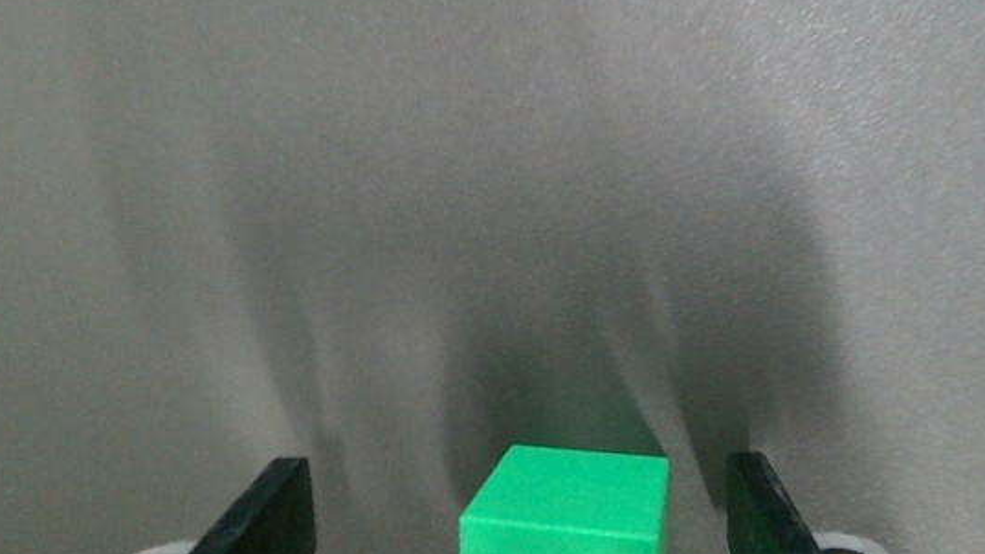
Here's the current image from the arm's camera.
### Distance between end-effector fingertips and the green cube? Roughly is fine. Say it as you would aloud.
five centimetres

